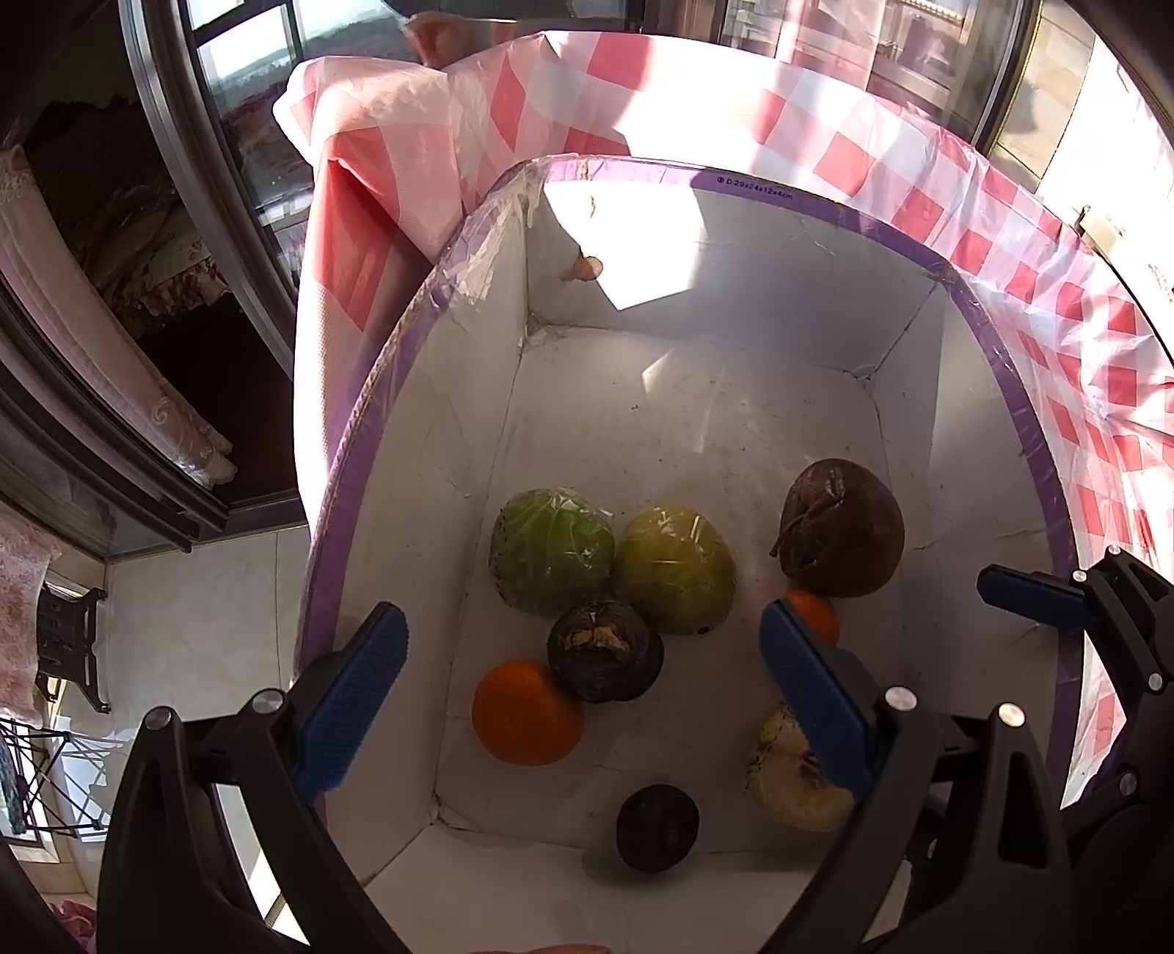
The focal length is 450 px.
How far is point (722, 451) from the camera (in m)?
0.240
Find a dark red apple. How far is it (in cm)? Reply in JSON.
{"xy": [841, 529], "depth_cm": 16.3}
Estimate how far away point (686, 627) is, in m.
0.187
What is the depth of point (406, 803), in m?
0.133
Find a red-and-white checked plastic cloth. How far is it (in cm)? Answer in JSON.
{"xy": [844, 162], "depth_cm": 29.0}
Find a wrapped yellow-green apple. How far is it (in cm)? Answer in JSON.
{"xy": [676, 569], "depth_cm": 18.4}
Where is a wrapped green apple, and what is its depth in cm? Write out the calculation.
Pixel: (551, 551)
Opposite edges: (543, 616), (560, 488)
Size in the image = √((560 − 543)² + (616 − 488)²) = 129 px
Physical size ≈ 5.5 cm
Distance from the camera = focal length × physical size / size in the image = 450 × 5.5 / 129 = 19.2 cm
